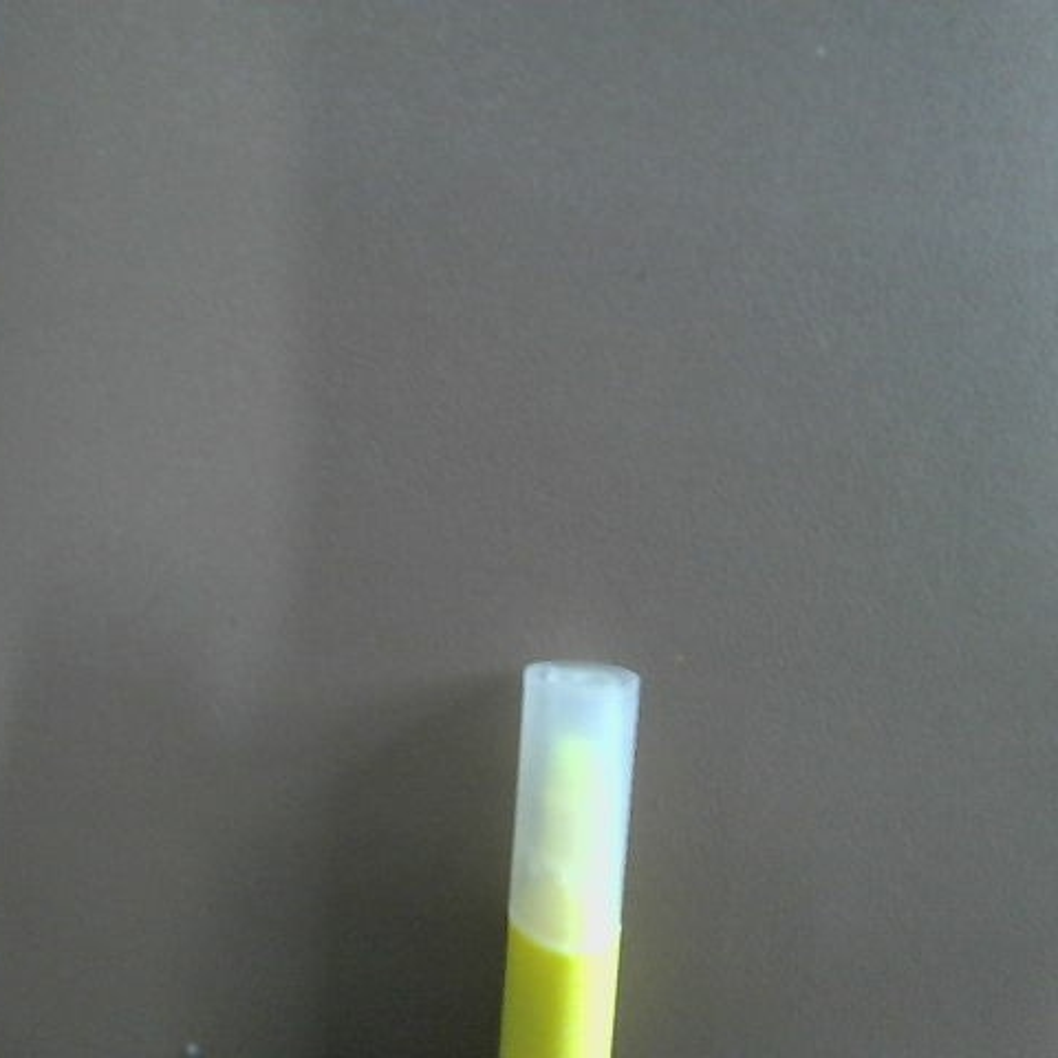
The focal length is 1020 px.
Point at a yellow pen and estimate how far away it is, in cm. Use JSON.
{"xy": [576, 706], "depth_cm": 13.7}
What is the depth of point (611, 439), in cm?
14.3
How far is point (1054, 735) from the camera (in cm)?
14.8
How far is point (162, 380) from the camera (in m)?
0.140
